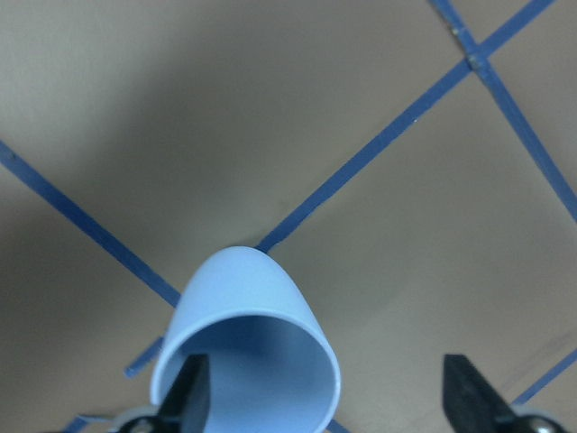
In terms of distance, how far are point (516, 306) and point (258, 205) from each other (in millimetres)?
214

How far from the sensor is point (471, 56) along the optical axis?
26.3cm

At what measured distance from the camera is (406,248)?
0.293 meters

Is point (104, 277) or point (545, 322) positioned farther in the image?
point (545, 322)

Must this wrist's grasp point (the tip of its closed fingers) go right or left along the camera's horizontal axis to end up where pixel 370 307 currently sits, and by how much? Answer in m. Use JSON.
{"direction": "right", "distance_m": 0.044}

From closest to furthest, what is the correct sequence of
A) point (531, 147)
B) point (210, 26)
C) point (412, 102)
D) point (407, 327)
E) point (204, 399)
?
point (204, 399) < point (210, 26) < point (412, 102) < point (531, 147) < point (407, 327)

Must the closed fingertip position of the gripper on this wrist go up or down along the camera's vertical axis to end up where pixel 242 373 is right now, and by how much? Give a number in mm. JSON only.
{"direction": "down", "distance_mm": 33}

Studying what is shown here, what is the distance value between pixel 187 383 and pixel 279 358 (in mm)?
130

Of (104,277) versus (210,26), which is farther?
(104,277)

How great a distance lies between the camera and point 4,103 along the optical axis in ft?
0.765

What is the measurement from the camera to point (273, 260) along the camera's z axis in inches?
10.78

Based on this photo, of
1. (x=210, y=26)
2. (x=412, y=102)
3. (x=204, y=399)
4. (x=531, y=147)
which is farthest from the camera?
(x=531, y=147)

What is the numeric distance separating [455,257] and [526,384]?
5.47 inches

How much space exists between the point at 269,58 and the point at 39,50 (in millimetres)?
127

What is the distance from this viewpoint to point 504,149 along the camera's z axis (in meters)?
0.283

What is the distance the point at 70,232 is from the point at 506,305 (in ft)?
1.023

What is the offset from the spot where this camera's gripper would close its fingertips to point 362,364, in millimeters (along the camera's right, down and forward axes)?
(41, 54, 154)

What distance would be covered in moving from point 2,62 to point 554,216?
36.9 centimetres

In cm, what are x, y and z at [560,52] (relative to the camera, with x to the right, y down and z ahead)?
(17.5, -10.7, 27.1)

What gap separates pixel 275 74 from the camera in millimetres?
249

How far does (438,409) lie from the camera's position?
0.336 m

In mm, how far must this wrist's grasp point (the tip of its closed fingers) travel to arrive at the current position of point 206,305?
63

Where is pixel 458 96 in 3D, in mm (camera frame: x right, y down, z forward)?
(107, -77, 269)

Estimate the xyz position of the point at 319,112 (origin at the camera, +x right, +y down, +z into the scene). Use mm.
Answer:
(17, -64, 259)

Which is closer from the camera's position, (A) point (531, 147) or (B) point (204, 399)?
(B) point (204, 399)

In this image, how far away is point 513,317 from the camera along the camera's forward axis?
32.2 cm

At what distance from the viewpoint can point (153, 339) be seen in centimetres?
28.4
